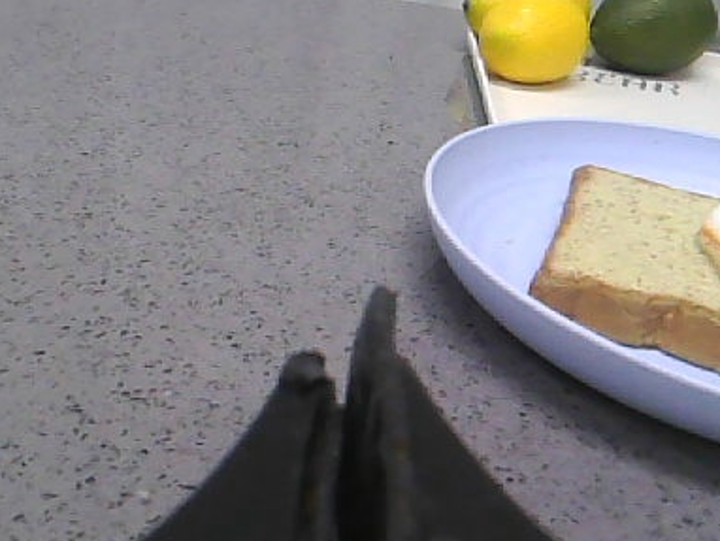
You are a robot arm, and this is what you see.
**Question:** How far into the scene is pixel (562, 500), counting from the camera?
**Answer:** 23.6 centimeters

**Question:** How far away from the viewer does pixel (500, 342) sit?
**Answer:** 29.8 centimeters

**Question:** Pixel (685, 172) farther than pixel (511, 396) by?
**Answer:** 14.9 centimeters

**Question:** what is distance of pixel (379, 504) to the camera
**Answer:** 9.0 centimeters

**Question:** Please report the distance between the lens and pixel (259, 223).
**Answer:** 35.0 centimeters

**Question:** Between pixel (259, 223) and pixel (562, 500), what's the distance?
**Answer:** 16.3 centimeters

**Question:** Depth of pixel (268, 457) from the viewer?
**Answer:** 9.3 centimeters

